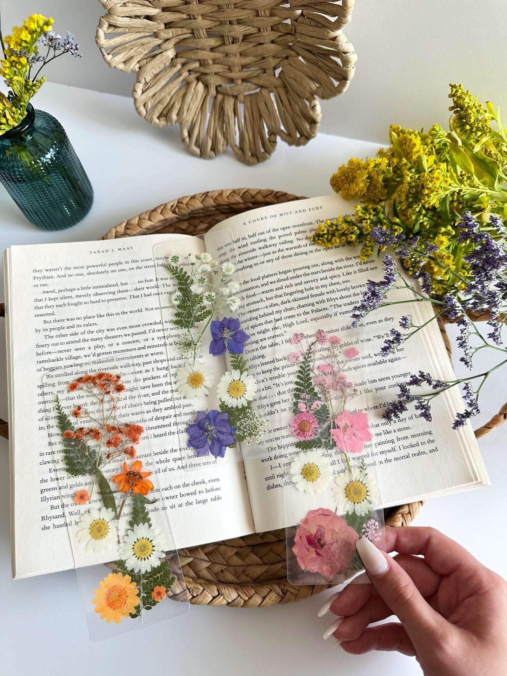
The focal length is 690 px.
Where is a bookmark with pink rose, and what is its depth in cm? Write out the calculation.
Pixel: (330, 458)
Opposite edges: (328, 330), (330, 582)
Apparent size = √((330 − 328)² + (582 − 330)²) = 252 px
Real size ≈ 14.5 cm
Distance from the camera = focal length × real size ÷ apparent size = 690 × 14.5 ÷ 252 = 39.7 cm
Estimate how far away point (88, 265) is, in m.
0.442
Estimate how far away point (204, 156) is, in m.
0.513
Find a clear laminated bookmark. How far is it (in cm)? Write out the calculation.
Pixel: (112, 500)
Opposite edges: (84, 366), (138, 627)
Apparent size = √((138 − 84)² + (627 − 366)²) = 267 px
Real size ≈ 15.3 cm
Distance from the camera = focal length × real size ÷ apparent size = 690 × 15.3 ÷ 267 = 39.5 cm
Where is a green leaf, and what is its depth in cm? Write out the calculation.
Pixel: (75, 448)
Opposite edges: (56, 397), (86, 474)
Apparent size = √((86 − 56)² + (474 − 397)²) = 83 px
Real size ≈ 4.8 cm
Distance from the camera = focal length × real size ÷ apparent size = 690 × 4.8 ÷ 83 = 39.9 cm
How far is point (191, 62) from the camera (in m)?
0.469
